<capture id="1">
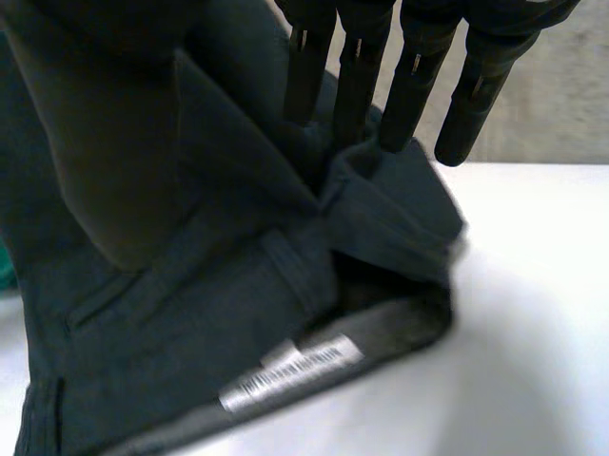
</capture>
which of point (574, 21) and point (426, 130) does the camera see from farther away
point (426, 130)
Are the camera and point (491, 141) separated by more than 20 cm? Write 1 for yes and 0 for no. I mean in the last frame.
1
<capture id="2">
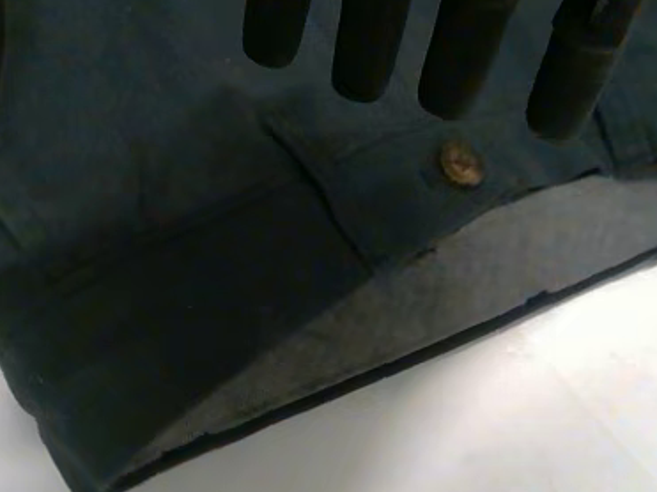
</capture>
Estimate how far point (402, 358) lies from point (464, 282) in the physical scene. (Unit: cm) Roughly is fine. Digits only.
4
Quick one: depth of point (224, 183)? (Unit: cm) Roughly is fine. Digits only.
22
